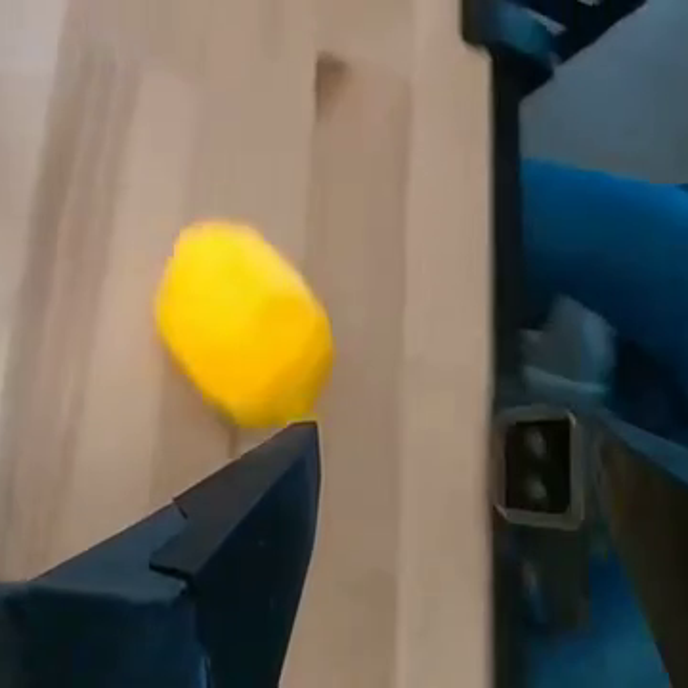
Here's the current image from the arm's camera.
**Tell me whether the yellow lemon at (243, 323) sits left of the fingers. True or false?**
true

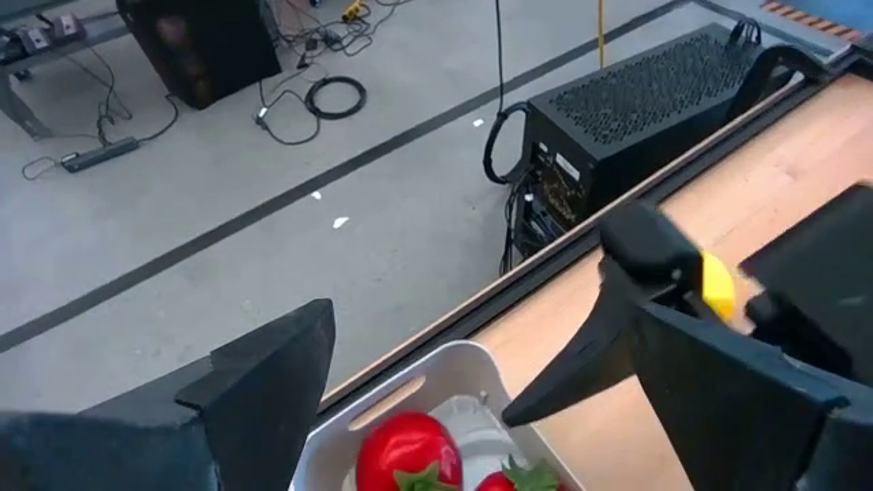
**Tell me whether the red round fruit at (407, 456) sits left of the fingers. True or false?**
true

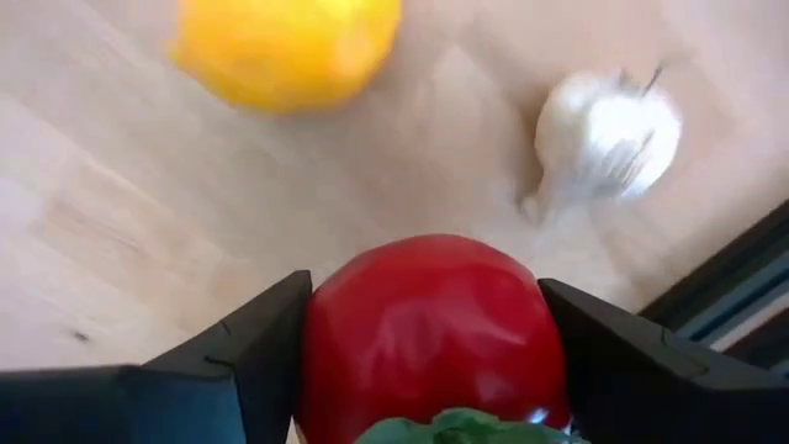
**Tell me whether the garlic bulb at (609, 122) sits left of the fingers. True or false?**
false

